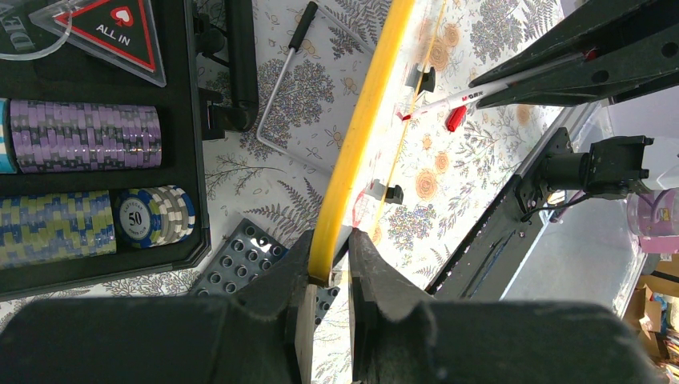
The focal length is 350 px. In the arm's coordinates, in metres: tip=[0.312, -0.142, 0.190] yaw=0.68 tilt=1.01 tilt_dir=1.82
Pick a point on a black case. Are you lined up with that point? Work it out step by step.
Black case: at (69, 76)
Spot straight below the gripper: (224, 218)
Gap right in the picture: about -0.104 m
Gap up in the picture: about 0.089 m
Picture right, in the arm's axes = (cos(yaw), sin(yaw)) = (cos(0.68), sin(0.68)) = (0.778, 0.629)
Picture up, in the arm's axes = (-sin(yaw), cos(yaw)) = (-0.629, 0.778)
Move = gap right * picture right + gap up * picture up = -0.104 * (0.778, 0.629) + 0.089 * (-0.629, 0.778) = (-0.137, 0.004) m
Goal = tip + move = (0.312, -0.142) + (-0.137, 0.004) = (0.175, -0.138) m
Distance to move = sqrt((-0.137)^2 + 0.004^2) = 0.137 m
Lined up (within 0.02 m)? 0.137 >= 0.02, so no
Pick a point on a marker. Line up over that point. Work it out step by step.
Marker: at (472, 95)
Spot straight below the gripper: (224, 218)
Gap right in the picture: about 0.135 m
Gap up in the picture: about 0.092 m
Picture right, in the arm's axes = (cos(yaw), sin(yaw)) = (cos(0.68), sin(0.68)) = (0.778, 0.629)
Picture up, in the arm's axes = (-sin(yaw), cos(yaw)) = (-0.629, 0.778)
Move = gap right * picture right + gap up * picture up = 0.135 * (0.778, 0.629) + 0.092 * (-0.629, 0.778) = (0.047, 0.156) m
Goal = tip + move = (0.312, -0.142) + (0.047, 0.156) = (0.359, 0.014) m
Distance to move = sqrt(0.047^2 + 0.156^2) = 0.163 m
Lined up before the move (within 0.02 m)? 0.163 >= 0.02, so no
